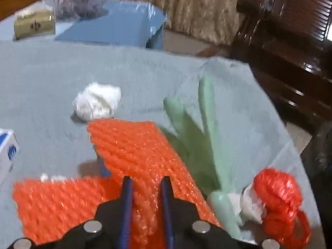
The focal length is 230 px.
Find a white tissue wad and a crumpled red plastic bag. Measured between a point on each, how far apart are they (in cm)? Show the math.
White tissue wad: pixel (96, 104), depth ≈ 27.5 cm
Crumpled red plastic bag: pixel (278, 201), depth ≈ 17.1 cm
Gap across the image ≈ 20.1 cm
Depth gap = 27.5 - 17.1 = 10.4 cm
Distance = sqrt(gap across the image^2 + depth gap^2) = sqrt(20.1^2 + 10.4^2) = 22.6 cm
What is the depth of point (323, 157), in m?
0.238
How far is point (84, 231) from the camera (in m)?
0.074
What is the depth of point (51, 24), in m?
0.528
